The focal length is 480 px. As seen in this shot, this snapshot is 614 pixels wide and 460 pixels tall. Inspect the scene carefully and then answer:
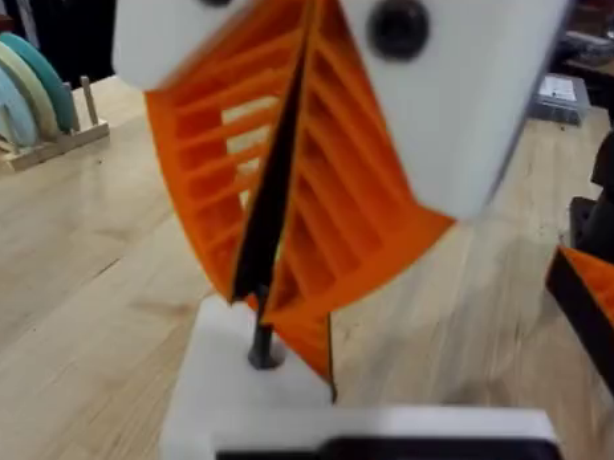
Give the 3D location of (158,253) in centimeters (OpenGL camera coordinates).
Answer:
(-13.2, -2.1, -43.8)

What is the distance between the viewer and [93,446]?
290 millimetres

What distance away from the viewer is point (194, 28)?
0.369ft

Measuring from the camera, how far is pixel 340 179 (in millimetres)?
113

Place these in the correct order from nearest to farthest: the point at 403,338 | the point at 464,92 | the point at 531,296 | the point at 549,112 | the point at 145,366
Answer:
1. the point at 464,92
2. the point at 145,366
3. the point at 403,338
4. the point at 531,296
5. the point at 549,112

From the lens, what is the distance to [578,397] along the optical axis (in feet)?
1.112

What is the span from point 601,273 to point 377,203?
4.69 inches

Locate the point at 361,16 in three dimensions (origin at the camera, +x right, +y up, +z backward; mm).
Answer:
(10, 38, -87)

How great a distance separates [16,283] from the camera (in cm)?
39.8

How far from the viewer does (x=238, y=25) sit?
110 millimetres

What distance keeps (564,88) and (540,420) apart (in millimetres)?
877

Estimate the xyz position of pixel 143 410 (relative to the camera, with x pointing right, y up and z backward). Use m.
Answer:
(-0.104, -0.115, -0.312)

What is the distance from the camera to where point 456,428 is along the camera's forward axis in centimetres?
9.6

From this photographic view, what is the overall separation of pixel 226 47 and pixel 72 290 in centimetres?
34.0

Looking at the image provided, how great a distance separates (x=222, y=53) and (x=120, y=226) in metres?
0.389

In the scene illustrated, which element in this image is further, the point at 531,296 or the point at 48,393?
the point at 531,296

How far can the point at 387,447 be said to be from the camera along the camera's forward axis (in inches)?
3.69

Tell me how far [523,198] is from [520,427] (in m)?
0.521

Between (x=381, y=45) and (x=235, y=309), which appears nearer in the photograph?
(x=381, y=45)

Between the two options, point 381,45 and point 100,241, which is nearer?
point 381,45

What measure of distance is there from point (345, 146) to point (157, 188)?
45.2 centimetres

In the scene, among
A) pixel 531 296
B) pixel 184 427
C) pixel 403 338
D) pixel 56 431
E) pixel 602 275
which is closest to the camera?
pixel 184 427

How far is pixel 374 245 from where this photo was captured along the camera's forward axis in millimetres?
112
